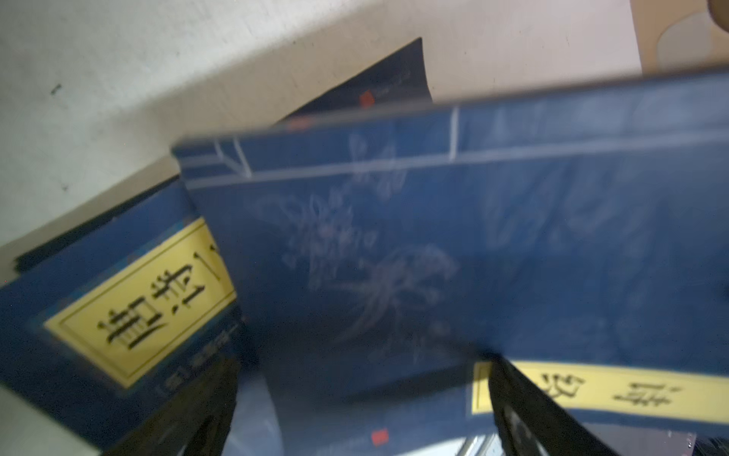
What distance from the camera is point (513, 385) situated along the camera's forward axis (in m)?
0.080

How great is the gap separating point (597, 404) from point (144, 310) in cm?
17.5

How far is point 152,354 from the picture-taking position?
0.085m

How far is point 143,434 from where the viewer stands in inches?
2.36

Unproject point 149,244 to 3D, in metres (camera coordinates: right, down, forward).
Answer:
(-0.069, 0.005, 0.082)

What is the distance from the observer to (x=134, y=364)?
0.271 ft

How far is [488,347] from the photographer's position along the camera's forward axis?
0.341 ft

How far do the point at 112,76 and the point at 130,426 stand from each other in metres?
0.115

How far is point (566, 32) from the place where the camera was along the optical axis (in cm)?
23.8

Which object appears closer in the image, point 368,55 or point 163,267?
point 163,267

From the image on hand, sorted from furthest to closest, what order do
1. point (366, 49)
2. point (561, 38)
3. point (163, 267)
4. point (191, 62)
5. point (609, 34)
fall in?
point (609, 34)
point (561, 38)
point (366, 49)
point (191, 62)
point (163, 267)

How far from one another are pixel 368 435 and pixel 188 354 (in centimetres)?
8.6

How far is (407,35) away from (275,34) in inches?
3.16

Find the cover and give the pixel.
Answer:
(433, 236)

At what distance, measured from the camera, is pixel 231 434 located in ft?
0.338

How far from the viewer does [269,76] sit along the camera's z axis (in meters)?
0.118

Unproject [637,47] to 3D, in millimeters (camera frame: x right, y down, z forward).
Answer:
(341, -210, 316)

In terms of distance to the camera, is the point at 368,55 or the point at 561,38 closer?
the point at 368,55
